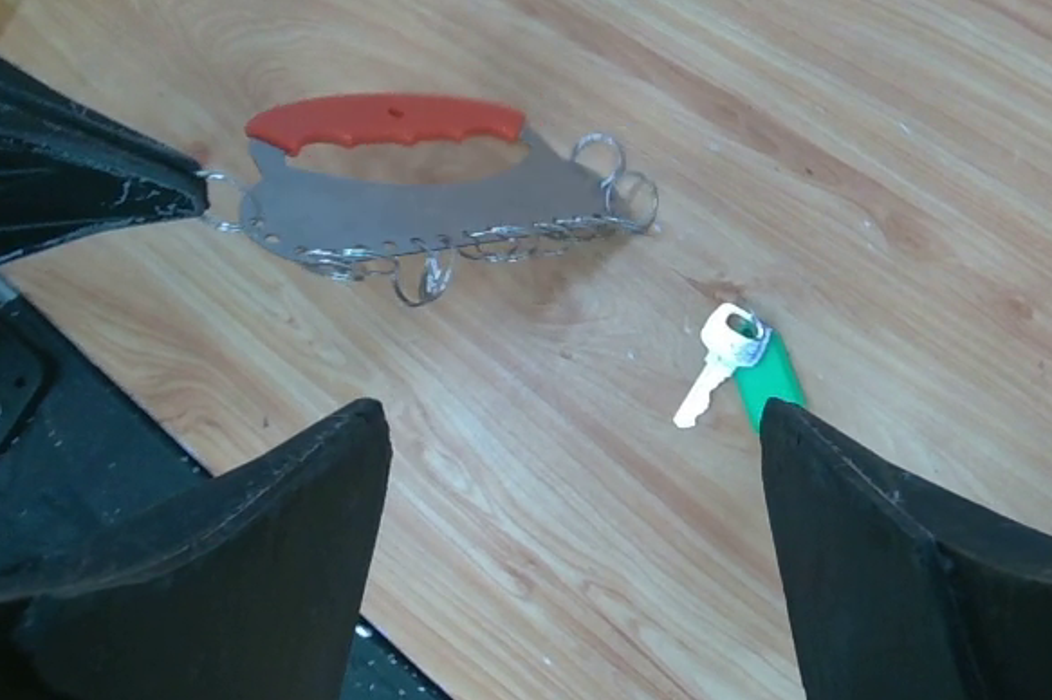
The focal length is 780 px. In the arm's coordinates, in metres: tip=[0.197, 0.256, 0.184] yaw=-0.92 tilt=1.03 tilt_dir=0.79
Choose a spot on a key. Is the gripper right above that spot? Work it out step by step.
Key: at (733, 350)
Spot straight below the gripper: (660, 424)
Gap right in the picture ~ 0.030 m
Gap up in the picture ~ 0.028 m
Picture right, in the arm's axes = (cos(yaw), sin(yaw)) = (cos(-0.92), sin(-0.92)) = (0.606, -0.796)
Picture up, in the arm's axes = (-sin(yaw), cos(yaw)) = (0.796, 0.606)
Move = gap right * picture right + gap up * picture up = 0.030 * (0.606, -0.796) + 0.028 * (0.796, 0.606) = (0.040, -0.007) m
New position = tip + move = (0.197, 0.256) + (0.040, -0.007) = (0.237, 0.249) m
Distance to move = sqrt(0.040**2 + (-0.007)**2) = 0.041 m
Lined up (within 0.02 m)? 0.041 >= 0.02, so no
